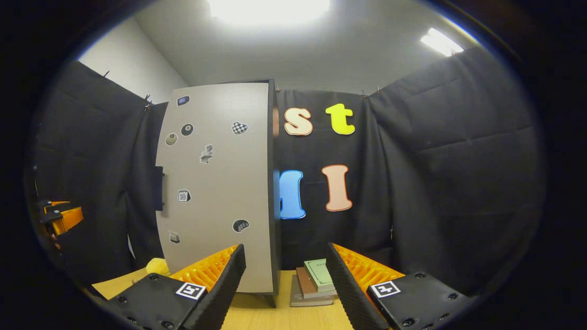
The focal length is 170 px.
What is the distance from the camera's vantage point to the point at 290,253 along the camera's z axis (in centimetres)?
83.7

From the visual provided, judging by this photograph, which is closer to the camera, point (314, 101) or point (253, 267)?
point (253, 267)

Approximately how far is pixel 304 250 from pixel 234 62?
2796 mm

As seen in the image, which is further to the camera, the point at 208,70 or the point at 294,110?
the point at 208,70

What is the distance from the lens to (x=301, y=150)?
1.030m

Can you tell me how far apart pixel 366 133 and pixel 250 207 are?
1014mm

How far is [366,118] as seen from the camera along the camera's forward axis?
1161mm

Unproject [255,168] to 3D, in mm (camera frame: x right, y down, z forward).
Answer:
(-106, 12, 466)

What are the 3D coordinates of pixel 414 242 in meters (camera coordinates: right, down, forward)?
(0.670, 0.455, 0.653)

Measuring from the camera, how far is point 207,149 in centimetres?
45.6

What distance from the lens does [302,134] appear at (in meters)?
1.068

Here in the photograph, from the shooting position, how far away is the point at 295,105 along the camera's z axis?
3.769ft

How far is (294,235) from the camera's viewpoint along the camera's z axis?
872mm

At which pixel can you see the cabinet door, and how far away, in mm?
[220,189], 439 mm

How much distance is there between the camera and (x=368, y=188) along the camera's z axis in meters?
0.998

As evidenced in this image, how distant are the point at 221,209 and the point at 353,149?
932 mm

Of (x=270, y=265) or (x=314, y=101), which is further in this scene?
(x=314, y=101)

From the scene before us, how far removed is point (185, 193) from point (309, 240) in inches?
29.15

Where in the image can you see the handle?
(159, 188)
